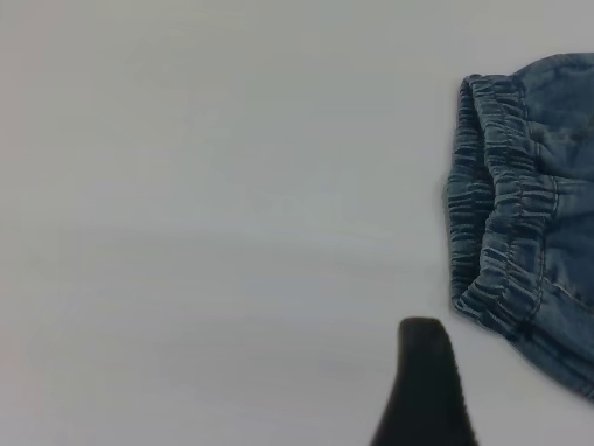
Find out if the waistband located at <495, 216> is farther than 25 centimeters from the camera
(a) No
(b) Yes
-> (b)
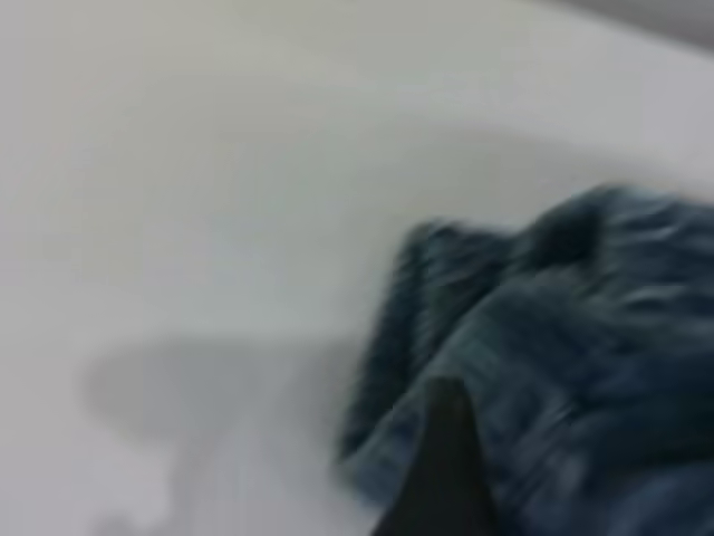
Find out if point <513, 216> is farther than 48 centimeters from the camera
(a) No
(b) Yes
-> (a)
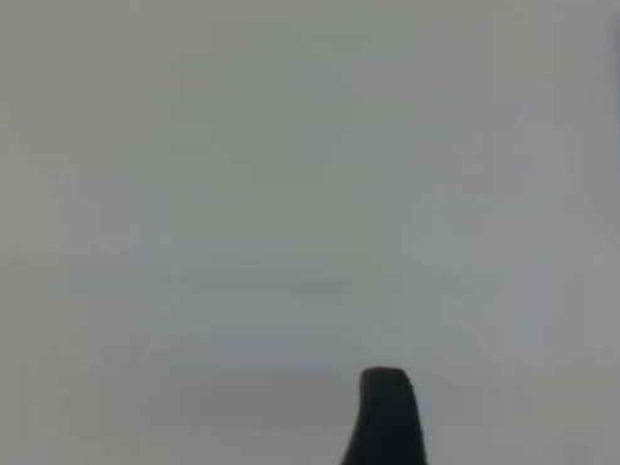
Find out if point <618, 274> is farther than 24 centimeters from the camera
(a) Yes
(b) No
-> (a)
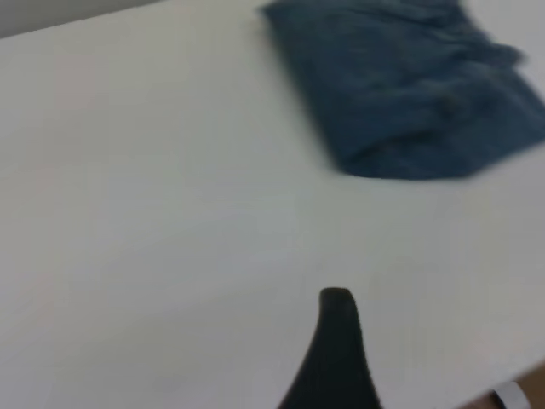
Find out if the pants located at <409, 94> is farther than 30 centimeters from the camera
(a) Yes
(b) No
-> (a)
